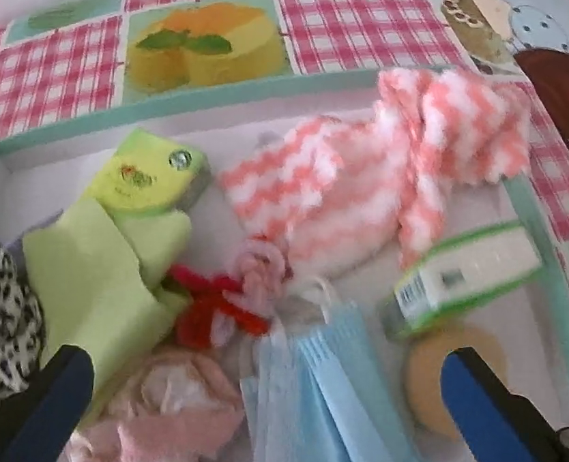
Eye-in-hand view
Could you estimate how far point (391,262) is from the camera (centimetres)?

19.5 cm

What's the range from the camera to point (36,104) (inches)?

9.9 in

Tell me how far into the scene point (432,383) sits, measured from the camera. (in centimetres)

16.1 cm

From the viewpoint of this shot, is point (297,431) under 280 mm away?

yes

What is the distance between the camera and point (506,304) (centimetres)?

18.6 cm

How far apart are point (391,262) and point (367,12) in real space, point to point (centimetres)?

20.0 cm

